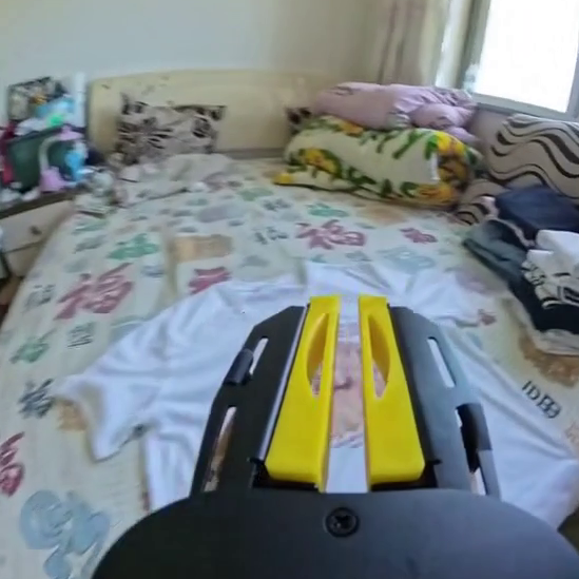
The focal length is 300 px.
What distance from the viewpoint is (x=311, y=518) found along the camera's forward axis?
0.153ft

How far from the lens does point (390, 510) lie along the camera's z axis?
0.148ft

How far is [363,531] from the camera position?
0.141 feet

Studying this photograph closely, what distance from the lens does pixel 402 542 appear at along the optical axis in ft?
0.13

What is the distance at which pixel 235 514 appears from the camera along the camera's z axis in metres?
0.05

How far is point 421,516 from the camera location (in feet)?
0.14

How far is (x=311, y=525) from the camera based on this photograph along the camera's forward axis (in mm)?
46
